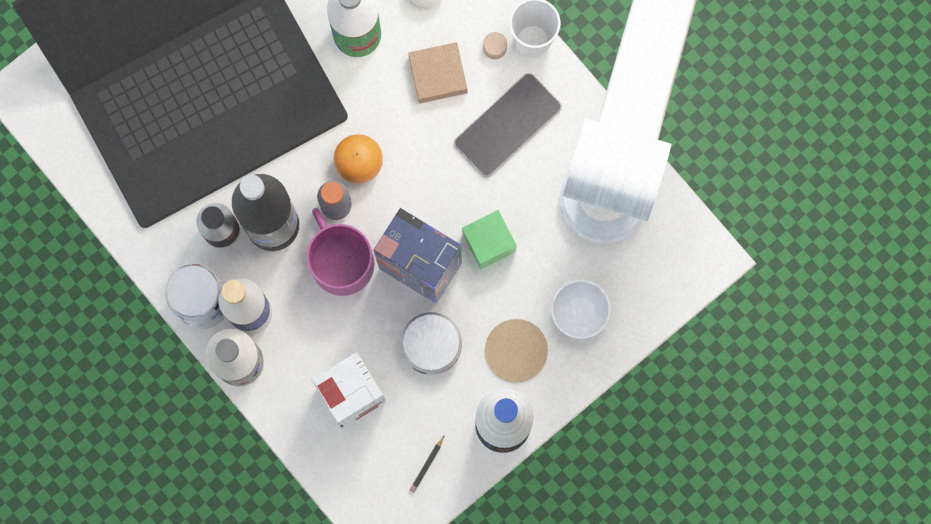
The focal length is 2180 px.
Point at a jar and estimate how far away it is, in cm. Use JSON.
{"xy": [195, 296], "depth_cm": 294.7}
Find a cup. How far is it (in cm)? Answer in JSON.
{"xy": [534, 27], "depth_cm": 311.7}
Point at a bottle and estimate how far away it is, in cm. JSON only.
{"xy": [265, 212], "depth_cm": 285.9}
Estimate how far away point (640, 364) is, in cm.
387.6
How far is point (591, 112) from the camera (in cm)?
310.3
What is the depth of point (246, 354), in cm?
291.6
